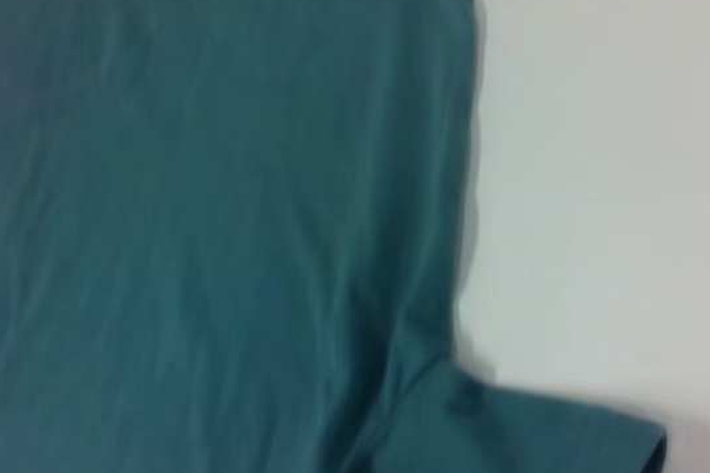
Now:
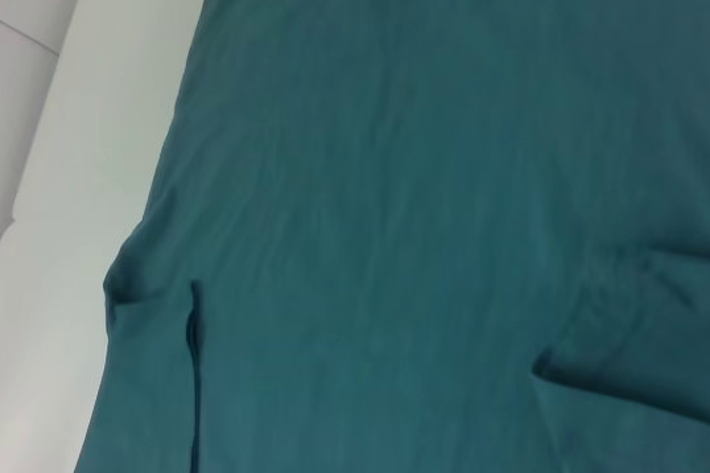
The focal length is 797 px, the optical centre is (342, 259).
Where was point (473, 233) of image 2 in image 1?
[107, 319]
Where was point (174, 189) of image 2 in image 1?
out of view
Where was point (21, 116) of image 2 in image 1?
out of view
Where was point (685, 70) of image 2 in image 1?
[303, 162]
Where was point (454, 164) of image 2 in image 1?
[97, 247]
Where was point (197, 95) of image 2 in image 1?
out of view
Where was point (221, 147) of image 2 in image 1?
out of view
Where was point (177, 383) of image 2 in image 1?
out of view
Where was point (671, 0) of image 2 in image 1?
[295, 97]
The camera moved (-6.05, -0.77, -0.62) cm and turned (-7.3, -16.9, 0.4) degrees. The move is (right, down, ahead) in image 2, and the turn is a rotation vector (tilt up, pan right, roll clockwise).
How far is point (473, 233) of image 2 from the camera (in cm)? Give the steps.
In image 1: (107, 319)
Lens distortion: small
Corrected for the turn = (107, 319) rotated by (7.3, 16.9, -0.4) degrees = (349, 217)
Shift in x = 349 − 473 = -124 px
Pixels from centre = 349 − 342 = 7 px
Depth = (focal length × move right − pixels from centre × move ahead) / shift = (797 × (-6.05) − 7 × (-0.62)) / (-124) = (-4821.85 − (-4.34)) / (-124) = -4817.51 / (-124) = 38.9 cm
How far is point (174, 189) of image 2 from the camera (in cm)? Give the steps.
In image 1: out of view, so can't triangulate
Depth ≈ 63.1 cm
